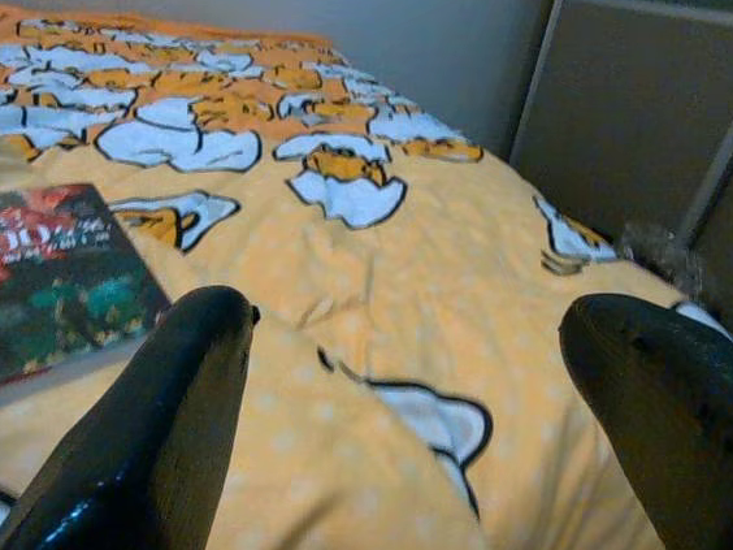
The spot at pixel (511,276) and the spot at pixel (312,457): distance? (Unit: centimetres) Just the number.
25.3
What's the camera depth reading for the spot at pixel (497,315)? (Unit: centimetres) Just the number.
38.7
Camera-to-spot at pixel (65,252) range? (Unit: centimetres) Just the number.
33.1
Guess how far the spot at pixel (350,343) is from the lens. (Unit: centimetres) Just the number.
34.2
In this picture, how far from the camera is the spot at pixel (312,457)? (Unit: centimetres) Just the number.
24.7
Does the spot at pixel (360,79) lie beyond 68cm of the camera? Write 1 for yes and 0 for no.
1
Do you think the spot at pixel (121,225) or the spot at pixel (511,276) is closer to the camera?
spot at pixel (121,225)
Tell me the distance between the spot at pixel (360,79) and the spot at pixel (65,252). (Unit: centimetres) Just the number.
73.7
